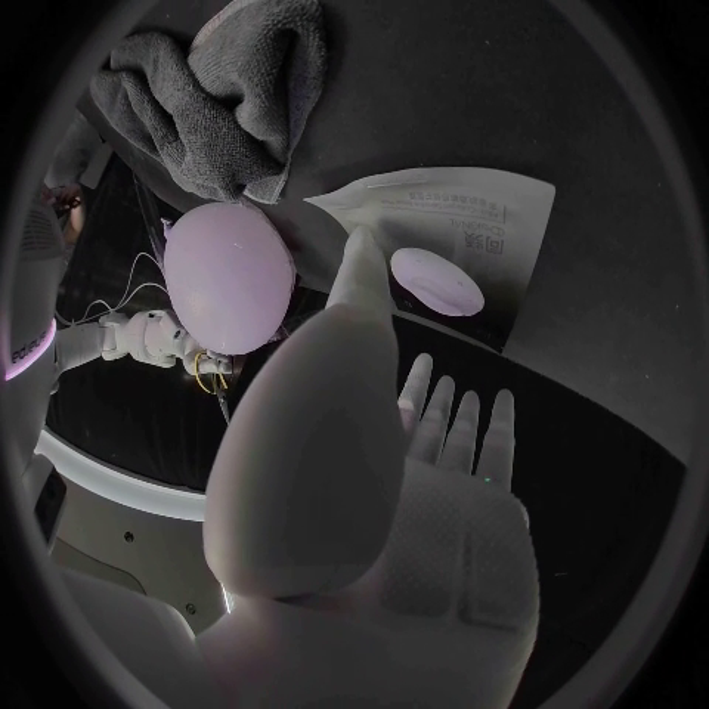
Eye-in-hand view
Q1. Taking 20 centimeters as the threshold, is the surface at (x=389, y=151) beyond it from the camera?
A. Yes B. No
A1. B.

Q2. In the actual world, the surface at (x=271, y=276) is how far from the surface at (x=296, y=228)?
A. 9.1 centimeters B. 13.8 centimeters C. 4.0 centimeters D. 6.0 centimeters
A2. D.

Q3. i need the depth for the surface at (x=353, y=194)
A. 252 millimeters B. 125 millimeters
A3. B.

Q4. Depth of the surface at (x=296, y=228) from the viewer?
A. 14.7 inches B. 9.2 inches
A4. B.

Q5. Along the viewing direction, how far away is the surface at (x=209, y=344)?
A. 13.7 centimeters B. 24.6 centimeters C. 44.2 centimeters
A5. B.

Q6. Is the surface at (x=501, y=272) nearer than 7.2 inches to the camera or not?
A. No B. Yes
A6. B.

